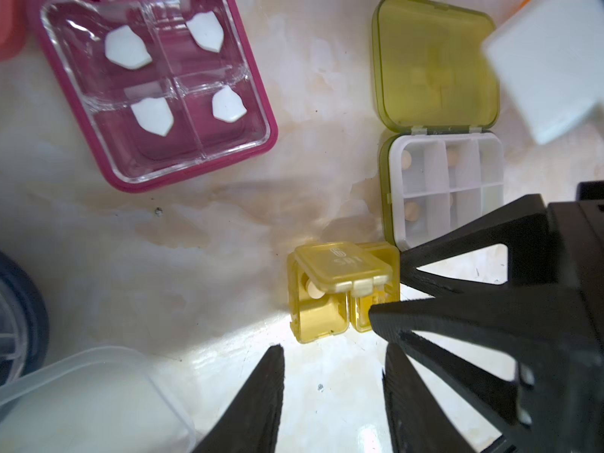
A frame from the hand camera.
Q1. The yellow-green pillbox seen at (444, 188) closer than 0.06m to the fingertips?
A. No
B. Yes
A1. A

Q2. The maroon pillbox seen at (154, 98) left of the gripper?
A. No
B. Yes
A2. B

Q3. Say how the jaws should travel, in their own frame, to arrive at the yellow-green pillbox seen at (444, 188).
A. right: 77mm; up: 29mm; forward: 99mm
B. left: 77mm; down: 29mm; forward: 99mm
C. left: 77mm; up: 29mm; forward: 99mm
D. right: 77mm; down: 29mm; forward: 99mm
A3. A

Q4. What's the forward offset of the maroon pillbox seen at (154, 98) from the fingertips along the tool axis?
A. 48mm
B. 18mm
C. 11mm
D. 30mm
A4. A

